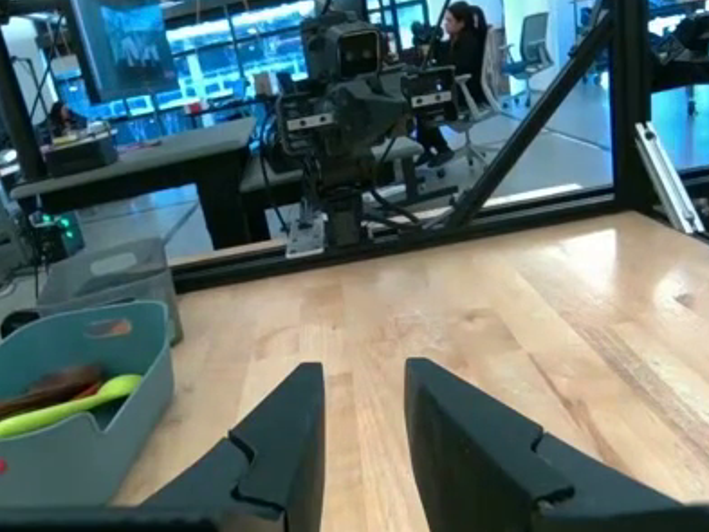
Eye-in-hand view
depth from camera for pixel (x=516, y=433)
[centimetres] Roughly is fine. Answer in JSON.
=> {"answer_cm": 8}
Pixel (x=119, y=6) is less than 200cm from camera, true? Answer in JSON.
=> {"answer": true}
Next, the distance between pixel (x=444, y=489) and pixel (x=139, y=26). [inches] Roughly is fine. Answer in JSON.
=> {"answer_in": 56}
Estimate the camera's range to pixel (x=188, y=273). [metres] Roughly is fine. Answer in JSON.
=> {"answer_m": 0.79}
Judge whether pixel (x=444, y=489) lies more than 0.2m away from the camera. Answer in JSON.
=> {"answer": false}
